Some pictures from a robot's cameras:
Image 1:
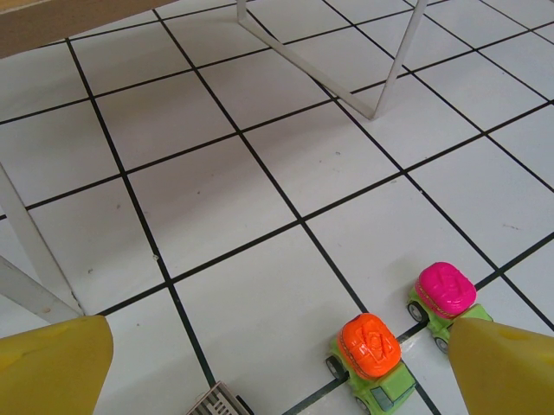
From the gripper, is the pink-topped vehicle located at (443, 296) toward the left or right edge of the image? Right
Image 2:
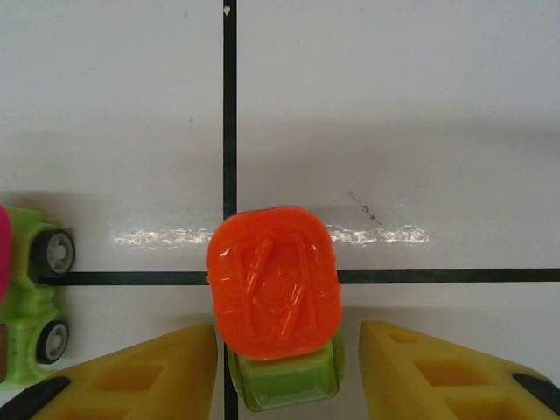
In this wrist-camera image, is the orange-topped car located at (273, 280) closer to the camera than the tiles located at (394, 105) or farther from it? Closer
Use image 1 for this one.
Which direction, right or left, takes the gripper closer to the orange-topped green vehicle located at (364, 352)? Right
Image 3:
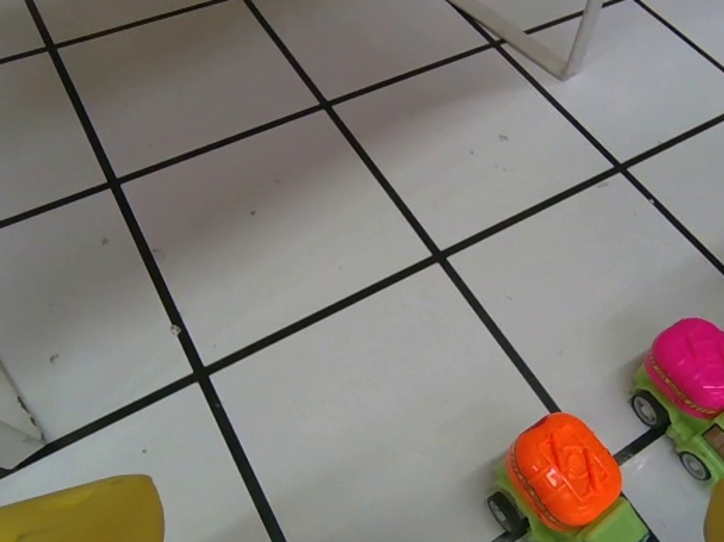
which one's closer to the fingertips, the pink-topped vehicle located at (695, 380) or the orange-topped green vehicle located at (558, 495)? The orange-topped green vehicle
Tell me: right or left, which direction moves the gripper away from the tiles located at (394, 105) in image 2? Left
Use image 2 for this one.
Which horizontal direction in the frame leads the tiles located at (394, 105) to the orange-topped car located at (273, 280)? Left
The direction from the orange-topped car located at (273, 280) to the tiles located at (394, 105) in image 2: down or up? Up
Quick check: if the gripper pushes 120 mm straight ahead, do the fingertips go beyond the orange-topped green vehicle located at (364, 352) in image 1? Yes
